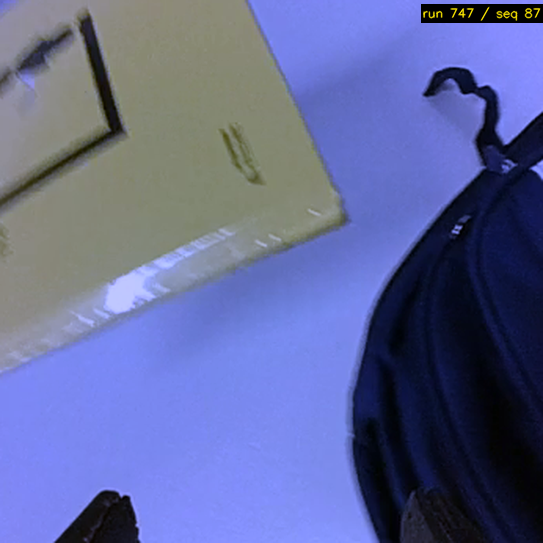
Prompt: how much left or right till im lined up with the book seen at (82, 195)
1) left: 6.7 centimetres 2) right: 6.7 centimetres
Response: 1) left: 6.7 centimetres

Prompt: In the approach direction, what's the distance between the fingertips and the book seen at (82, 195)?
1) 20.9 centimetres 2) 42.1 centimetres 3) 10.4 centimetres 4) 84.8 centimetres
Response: 3) 10.4 centimetres

